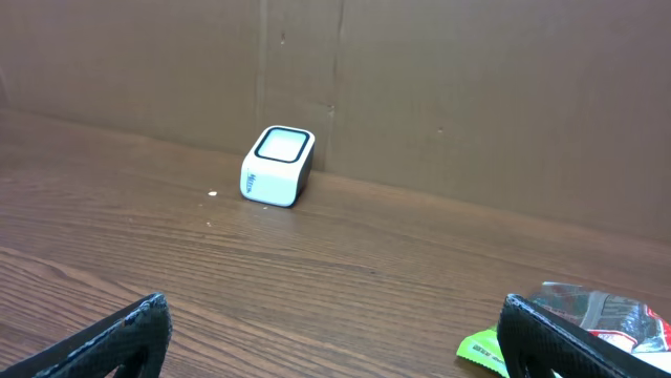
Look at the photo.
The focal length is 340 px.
Estimate the real-world distance between the spot at <105, 259> and the spot at <364, 240>.
(a) 306 mm
(b) 154 mm
(c) 609 mm
Answer: (a) 306 mm
Not the pixel distance, the real one: how far is the spot at <371, 353> from the spot at <505, 204>?
(a) 411 mm
(b) 262 mm
Answer: (a) 411 mm
Could you check which is nearer to the camera, the spot at <505, 204> or the spot at <105, 259>?
(a) the spot at <105, 259>
(b) the spot at <505, 204>
Answer: (a) the spot at <105, 259>
distance from camera to the spot at <257, 326>?
(a) 315 mm
(b) 894 mm
(c) 530 mm
Answer: (a) 315 mm
ok so the spot at <601, 206> and the spot at <371, 353>, which one is further away from the camera in this shot
(a) the spot at <601, 206>
(b) the spot at <371, 353>
Answer: (a) the spot at <601, 206>
I'd like the distance from the camera to the spot at <364, 240>.
(a) 801 mm
(b) 461 mm
(c) 1395 mm
(d) 265 mm
Answer: (b) 461 mm
